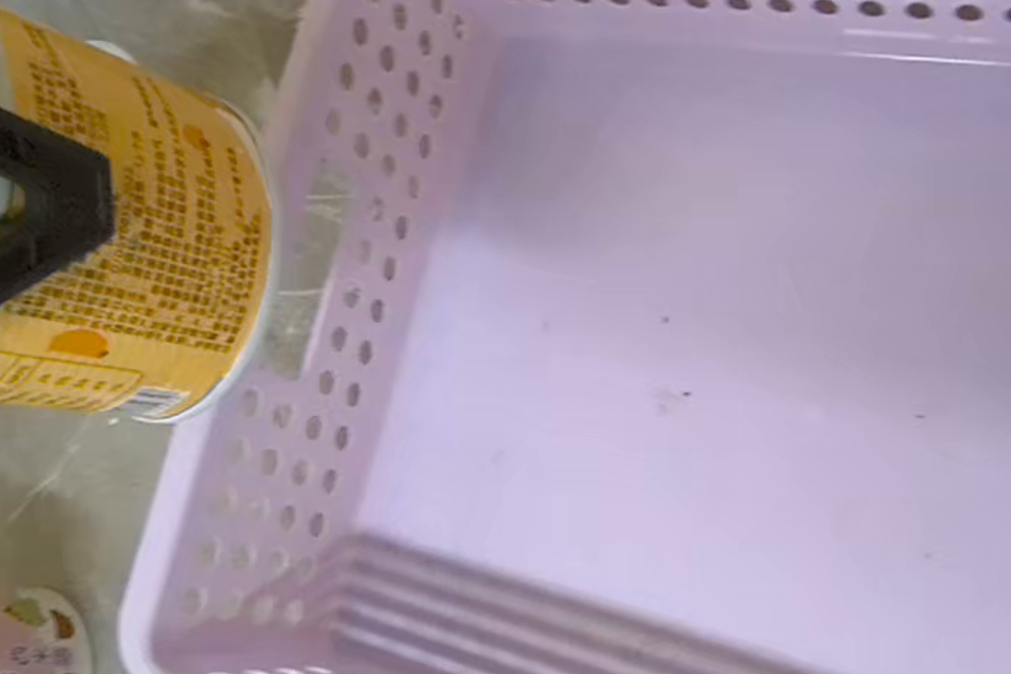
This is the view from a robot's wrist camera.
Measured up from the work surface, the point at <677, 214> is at 0.0 in.
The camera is 12.4 in above the work surface.
